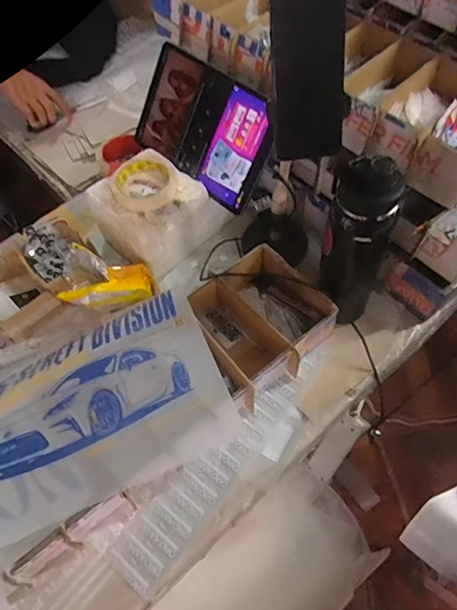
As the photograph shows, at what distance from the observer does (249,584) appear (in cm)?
89.1

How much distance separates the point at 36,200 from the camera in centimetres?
154.9

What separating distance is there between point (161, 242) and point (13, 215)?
39.34 inches

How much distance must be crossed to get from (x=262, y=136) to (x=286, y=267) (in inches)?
7.25

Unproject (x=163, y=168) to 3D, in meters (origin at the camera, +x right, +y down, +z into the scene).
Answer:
(-0.101, -0.211, 0.711)

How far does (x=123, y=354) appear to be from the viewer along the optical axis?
587 millimetres

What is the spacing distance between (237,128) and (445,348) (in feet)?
3.390

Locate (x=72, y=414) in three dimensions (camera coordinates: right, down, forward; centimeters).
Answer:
(-18.6, 13.1, 54.8)

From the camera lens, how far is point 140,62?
1106 millimetres

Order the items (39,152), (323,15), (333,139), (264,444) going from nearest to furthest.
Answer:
(323,15) → (333,139) → (264,444) → (39,152)

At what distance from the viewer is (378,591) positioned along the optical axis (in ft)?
3.906

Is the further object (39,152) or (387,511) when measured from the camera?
(387,511)

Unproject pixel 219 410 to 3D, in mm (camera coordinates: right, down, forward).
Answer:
(-11, 126, 548)

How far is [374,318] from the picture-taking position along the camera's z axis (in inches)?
27.85

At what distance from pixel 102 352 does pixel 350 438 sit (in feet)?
1.287

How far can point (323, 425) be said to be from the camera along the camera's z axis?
24.03 inches

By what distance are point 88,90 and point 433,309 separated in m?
0.888

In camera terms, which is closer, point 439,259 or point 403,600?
point 439,259

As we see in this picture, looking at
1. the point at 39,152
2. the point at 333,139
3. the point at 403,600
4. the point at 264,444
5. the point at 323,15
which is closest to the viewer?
the point at 323,15

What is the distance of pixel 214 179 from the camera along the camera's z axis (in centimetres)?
70.5

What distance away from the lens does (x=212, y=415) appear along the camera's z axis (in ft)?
1.798

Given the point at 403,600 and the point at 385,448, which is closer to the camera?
the point at 403,600

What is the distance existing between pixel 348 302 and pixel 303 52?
1.095 ft
